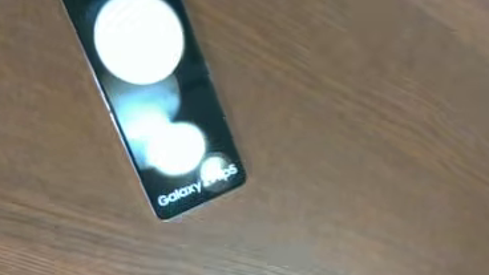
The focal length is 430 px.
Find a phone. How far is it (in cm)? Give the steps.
Pixel: (122, 1)
Opposite edges: (105, 103), (204, 61)
Span in pixels = √((204 − 105)² + (103 − 61)²) = 108 px
Physical span ≈ 7.0 cm
Distance from the camera = focal length × physical span / span in pixels = 430 × 7.0 / 108 = 27.9 cm
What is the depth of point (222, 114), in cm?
29.6
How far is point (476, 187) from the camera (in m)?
0.387
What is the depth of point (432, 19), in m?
0.346
